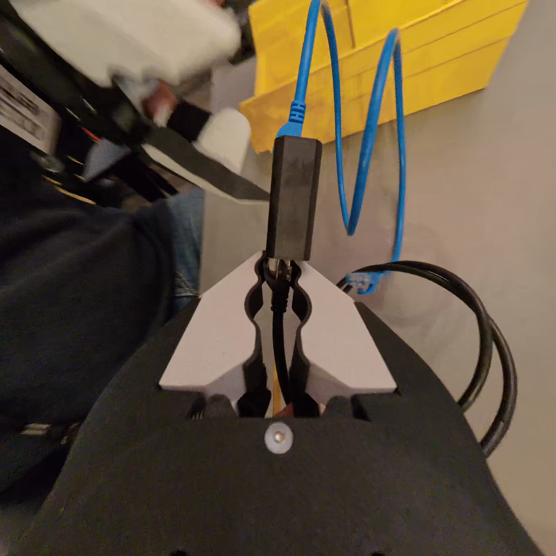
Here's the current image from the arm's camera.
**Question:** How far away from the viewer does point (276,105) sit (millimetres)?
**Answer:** 279 mm.

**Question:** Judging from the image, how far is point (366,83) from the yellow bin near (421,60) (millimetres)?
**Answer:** 52 mm.

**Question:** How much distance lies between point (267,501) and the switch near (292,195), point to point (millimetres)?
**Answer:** 95 mm.

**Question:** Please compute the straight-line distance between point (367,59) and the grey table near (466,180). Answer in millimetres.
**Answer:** 160 mm.

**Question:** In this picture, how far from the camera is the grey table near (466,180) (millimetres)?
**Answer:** 245 mm.

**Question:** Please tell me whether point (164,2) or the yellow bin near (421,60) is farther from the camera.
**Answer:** The yellow bin near (421,60).

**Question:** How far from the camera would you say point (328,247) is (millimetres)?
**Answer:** 285 mm.

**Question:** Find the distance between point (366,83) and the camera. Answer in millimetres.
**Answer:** 255 mm.

